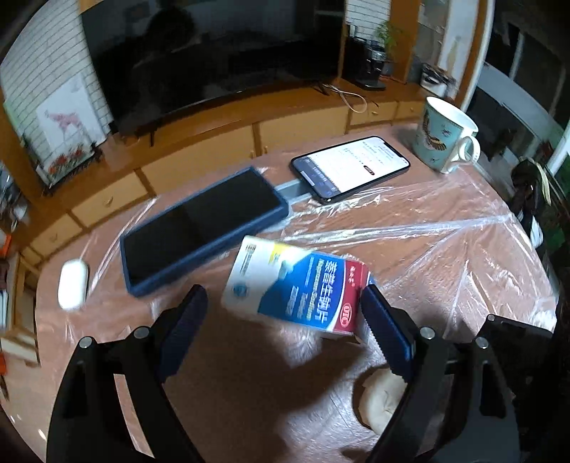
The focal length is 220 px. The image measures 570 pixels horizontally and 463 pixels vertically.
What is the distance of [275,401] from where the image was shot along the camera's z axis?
0.385ft

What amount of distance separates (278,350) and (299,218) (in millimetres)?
112

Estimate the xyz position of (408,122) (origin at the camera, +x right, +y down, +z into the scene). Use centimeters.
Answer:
(101.8, -89.7, 139.0)

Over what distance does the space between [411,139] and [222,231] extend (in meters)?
0.31

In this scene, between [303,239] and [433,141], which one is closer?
[303,239]

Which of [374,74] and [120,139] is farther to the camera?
[374,74]

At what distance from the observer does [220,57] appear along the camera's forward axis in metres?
0.71

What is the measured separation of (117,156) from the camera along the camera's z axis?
0.79 m

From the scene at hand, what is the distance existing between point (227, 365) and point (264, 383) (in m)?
0.03

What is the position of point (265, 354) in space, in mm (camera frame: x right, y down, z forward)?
(-12, 85, 136)

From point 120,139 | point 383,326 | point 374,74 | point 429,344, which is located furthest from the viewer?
point 374,74

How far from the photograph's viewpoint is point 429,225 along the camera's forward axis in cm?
19.2

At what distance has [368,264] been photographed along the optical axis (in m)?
0.17

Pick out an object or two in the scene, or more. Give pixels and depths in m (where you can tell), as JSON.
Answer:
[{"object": "table", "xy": [445, 256], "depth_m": 0.173}, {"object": "white earbud case", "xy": [72, 283]}, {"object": "lit phone", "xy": [351, 166], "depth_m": 0.225}, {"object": "blue case", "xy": [199, 228], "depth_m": 0.173}, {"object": "teal mug", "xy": [445, 134], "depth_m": 0.195}, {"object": "TV", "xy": [213, 53], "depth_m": 0.678}]

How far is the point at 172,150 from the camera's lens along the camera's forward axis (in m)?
0.80

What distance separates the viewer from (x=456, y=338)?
0.13 metres

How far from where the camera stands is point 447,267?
0.17 m

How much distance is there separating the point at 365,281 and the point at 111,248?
0.24 meters
